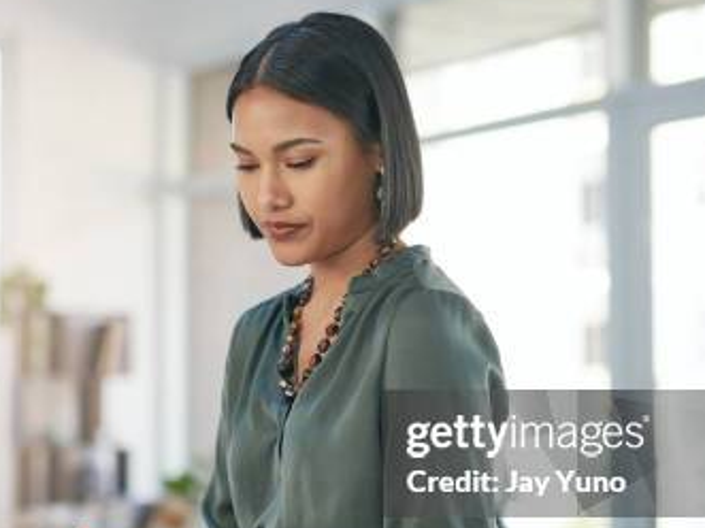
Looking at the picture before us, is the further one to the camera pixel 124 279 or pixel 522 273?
pixel 124 279

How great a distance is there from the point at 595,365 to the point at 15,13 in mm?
4732

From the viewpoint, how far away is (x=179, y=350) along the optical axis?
11.0 m

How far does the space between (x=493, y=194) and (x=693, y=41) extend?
4.49 ft

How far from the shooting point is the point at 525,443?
5.95ft

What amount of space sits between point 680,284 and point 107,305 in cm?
458

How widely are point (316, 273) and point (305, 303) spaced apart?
0.05 meters

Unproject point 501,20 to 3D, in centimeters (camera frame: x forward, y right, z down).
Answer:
(832, 73, -120)

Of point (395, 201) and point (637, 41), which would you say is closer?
point (395, 201)

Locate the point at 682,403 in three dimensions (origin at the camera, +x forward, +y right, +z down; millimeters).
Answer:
(3696, 721, 306)

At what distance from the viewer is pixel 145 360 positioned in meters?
10.9

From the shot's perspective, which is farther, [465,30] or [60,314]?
[60,314]

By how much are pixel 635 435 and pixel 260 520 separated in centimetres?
69

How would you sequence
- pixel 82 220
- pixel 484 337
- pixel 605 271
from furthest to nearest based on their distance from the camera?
pixel 82 220 → pixel 605 271 → pixel 484 337

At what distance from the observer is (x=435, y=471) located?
1442mm

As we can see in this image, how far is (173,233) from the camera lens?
11.0 metres

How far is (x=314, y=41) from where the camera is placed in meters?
1.58

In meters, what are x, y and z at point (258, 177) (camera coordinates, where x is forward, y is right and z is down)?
(1.58, -0.09, -0.08)

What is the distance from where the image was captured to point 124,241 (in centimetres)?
1088

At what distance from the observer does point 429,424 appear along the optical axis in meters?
1.45

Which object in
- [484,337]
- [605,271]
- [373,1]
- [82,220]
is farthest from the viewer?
[82,220]

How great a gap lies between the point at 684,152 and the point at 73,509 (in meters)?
4.52

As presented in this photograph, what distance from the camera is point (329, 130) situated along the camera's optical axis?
1558 mm
